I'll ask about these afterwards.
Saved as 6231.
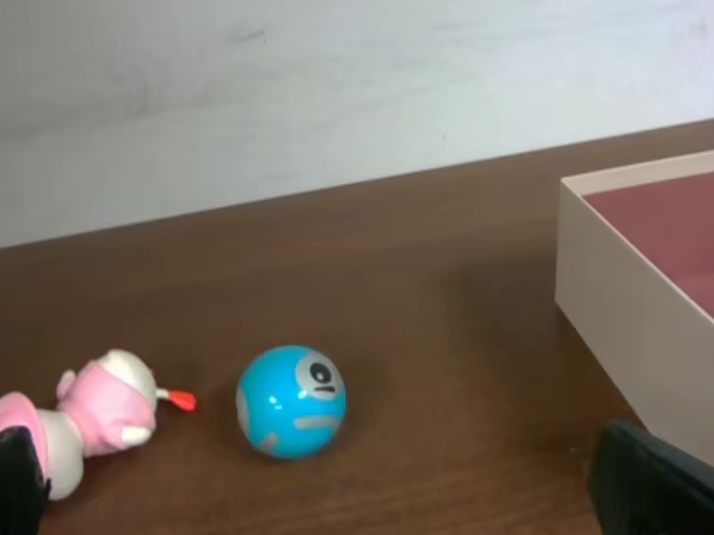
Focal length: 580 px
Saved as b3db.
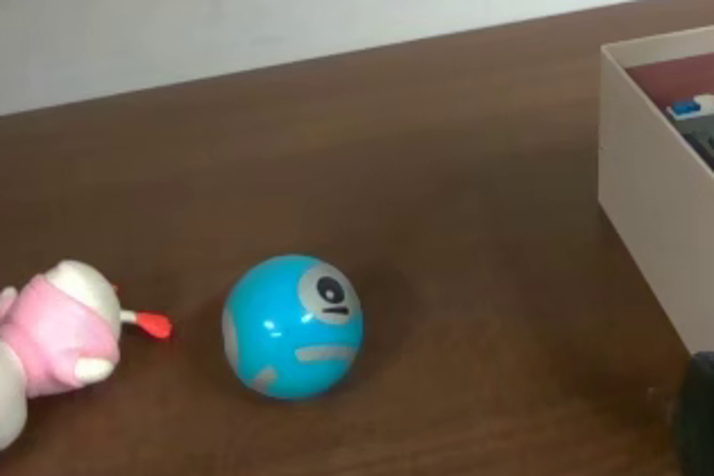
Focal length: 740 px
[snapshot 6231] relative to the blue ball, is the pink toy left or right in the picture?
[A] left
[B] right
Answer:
[A]
